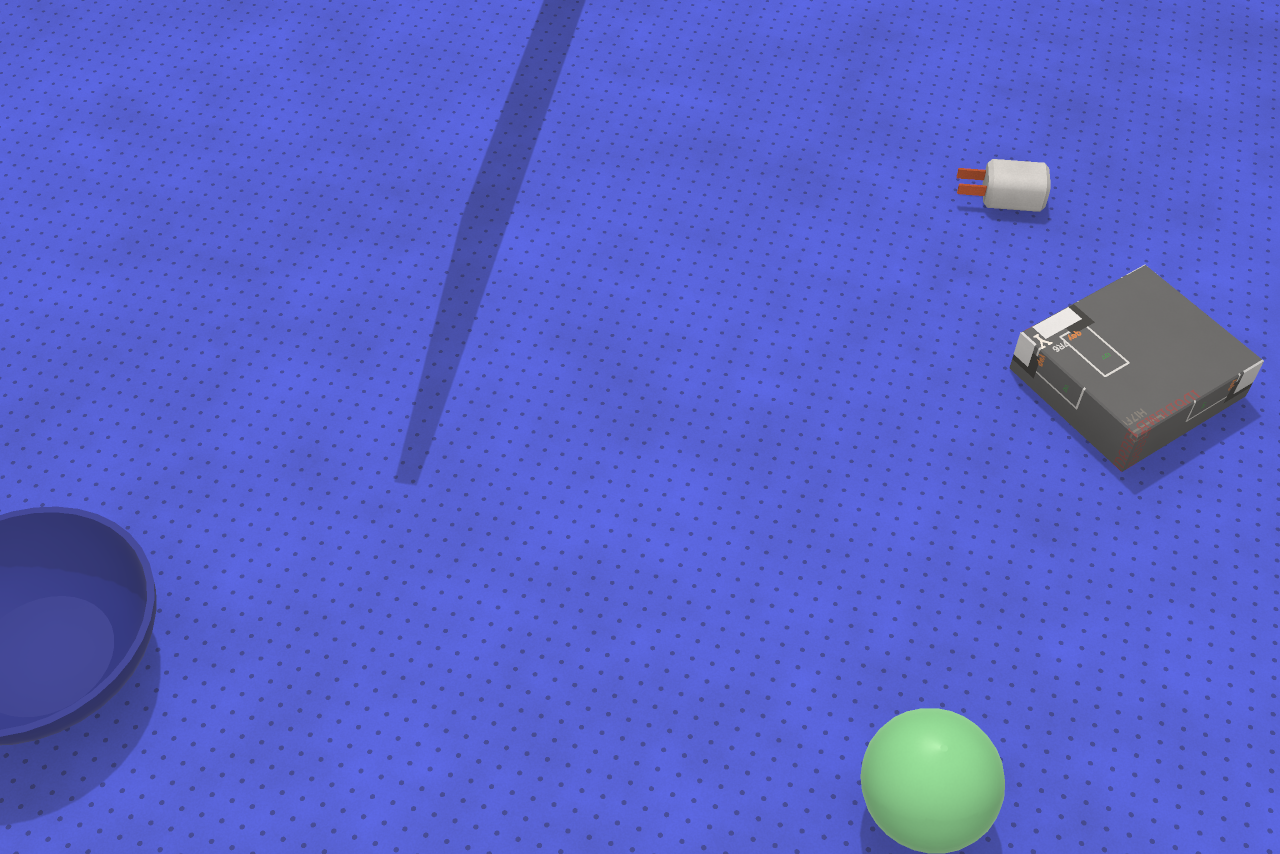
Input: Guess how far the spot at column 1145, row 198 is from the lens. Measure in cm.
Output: about 78.5 cm
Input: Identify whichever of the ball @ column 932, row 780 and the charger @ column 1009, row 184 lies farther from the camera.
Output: the charger
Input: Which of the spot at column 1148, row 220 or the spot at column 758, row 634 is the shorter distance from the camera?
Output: the spot at column 758, row 634
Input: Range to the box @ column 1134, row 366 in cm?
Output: about 67.2 cm
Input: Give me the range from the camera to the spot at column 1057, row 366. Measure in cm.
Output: about 67.4 cm
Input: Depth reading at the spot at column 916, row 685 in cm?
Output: about 59.9 cm
